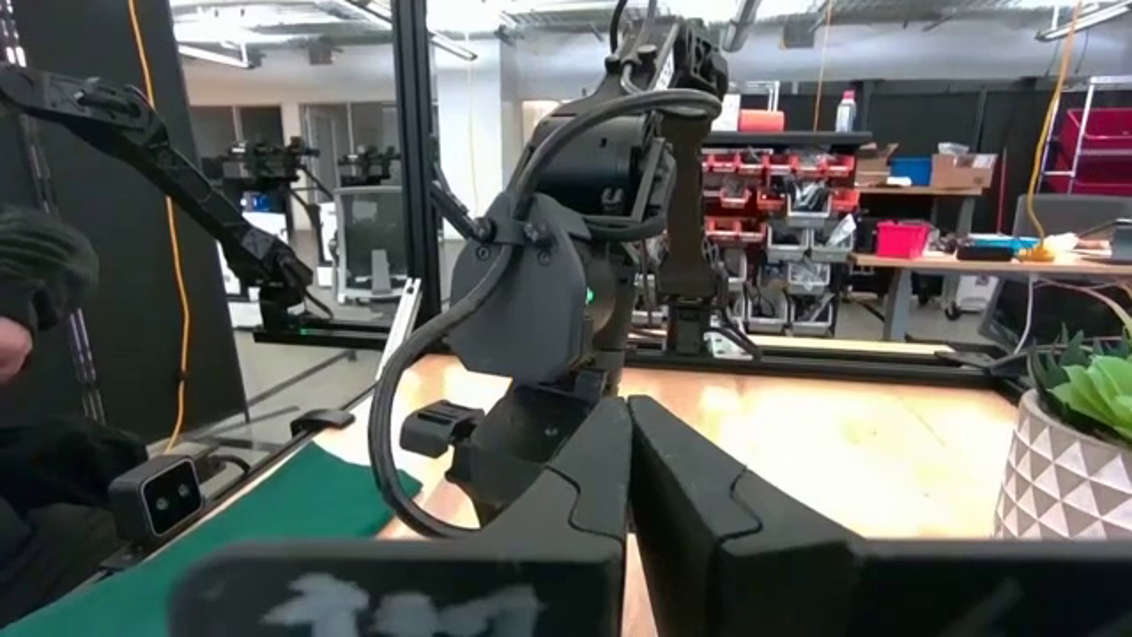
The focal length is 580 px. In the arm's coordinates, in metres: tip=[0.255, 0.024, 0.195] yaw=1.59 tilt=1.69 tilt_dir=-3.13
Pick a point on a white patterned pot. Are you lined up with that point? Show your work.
White patterned pot: pixel (1067, 480)
Going straight down, the gripper lands: below the image
Gap right in the image ≈ 0.246 m
Gap up in the image ≈ 0.162 m
Image right, in the arm's axes = (cos(yaw), sin(yaw)) = (cos(1.59), sin(1.59)) = (-0.019, 1.000)
Image up, in the arm's axes = (-sin(yaw), cos(yaw)) = (-1.000, -0.019)
Move = gap right · image right + gap up · image up = 0.246 · (-0.019, 1.000) + 0.162 · (-1.000, -0.019) = (-0.167, 0.243) m
Target = tip + move = (0.255, 0.024) + (-0.167, 0.243) = (0.088, 0.267) m
Distance to move = √((-0.167)² + 0.243²) = 0.295 m
Lined up (within 0.02 m)? 0.295 ≥ 0.02, so no
